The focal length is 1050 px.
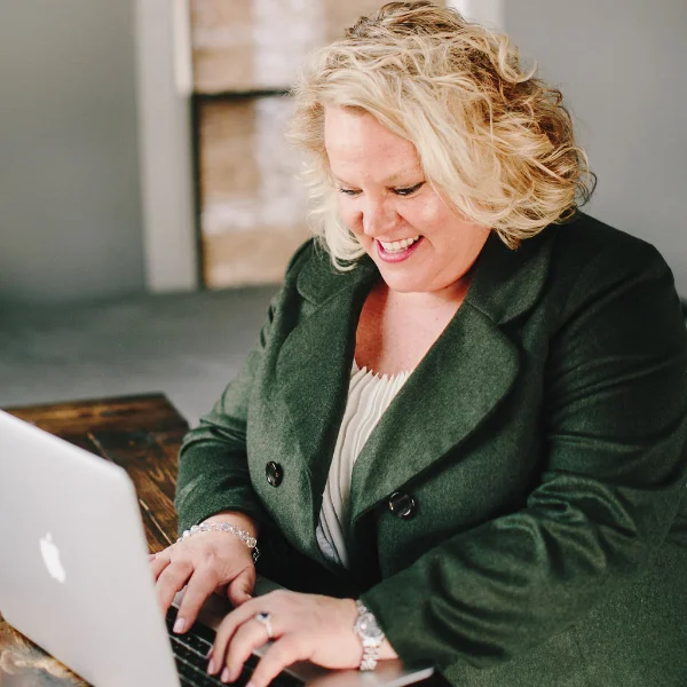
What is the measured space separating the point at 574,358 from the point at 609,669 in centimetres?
43

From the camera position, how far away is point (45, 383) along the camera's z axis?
429 cm

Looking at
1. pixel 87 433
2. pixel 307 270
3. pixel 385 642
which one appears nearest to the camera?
pixel 385 642

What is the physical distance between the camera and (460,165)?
1.34 metres

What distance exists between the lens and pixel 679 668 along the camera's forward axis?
1441 millimetres

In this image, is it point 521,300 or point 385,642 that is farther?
point 521,300

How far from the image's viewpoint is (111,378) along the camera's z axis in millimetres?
4359

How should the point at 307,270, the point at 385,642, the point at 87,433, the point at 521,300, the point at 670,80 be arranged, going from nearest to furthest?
1. the point at 385,642
2. the point at 521,300
3. the point at 307,270
4. the point at 87,433
5. the point at 670,80

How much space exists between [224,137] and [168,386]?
2079 mm

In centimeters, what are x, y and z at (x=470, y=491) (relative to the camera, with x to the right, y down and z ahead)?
(16, 19, 134)

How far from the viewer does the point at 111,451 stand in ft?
7.70

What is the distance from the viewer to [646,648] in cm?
141

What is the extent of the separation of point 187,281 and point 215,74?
1148mm

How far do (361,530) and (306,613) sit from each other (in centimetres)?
29

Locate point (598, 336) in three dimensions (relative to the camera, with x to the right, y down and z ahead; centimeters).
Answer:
(32, -1, 131)

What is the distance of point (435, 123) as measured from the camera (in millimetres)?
1324

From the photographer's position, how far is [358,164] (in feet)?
4.43

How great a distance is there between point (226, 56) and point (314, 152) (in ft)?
14.2

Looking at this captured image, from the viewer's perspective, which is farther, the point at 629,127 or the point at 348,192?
the point at 629,127

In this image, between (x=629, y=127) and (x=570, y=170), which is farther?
(x=629, y=127)

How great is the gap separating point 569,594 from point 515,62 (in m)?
0.71

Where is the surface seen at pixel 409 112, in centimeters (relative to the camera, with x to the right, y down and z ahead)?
(8, -29, 131)

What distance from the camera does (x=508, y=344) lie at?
4.46 ft
